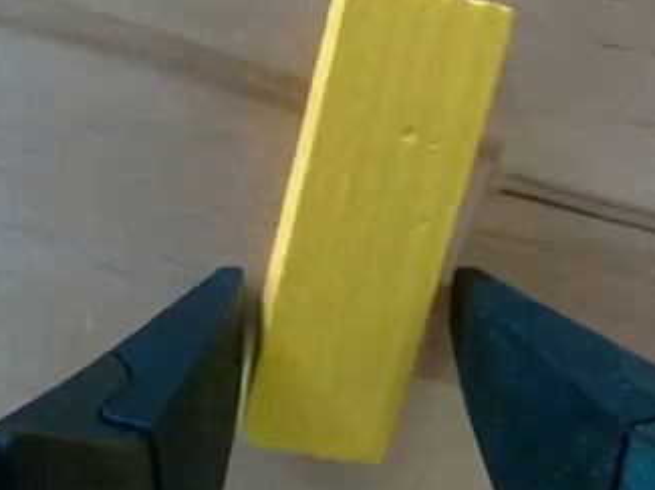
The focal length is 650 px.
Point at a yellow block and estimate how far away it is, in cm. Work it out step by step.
Pixel: (385, 202)
Opposite edges: (282, 200), (450, 242)
Span in pixels = √((450 - 282)² + (242 - 200)²) = 173 px
Physical span ≈ 2.6 cm
Distance from the camera = focal length · physical span / span in pixels = 650 · 2.6 / 173 = 9.8 cm
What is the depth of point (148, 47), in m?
0.099
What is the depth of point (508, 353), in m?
0.083
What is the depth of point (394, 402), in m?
0.103
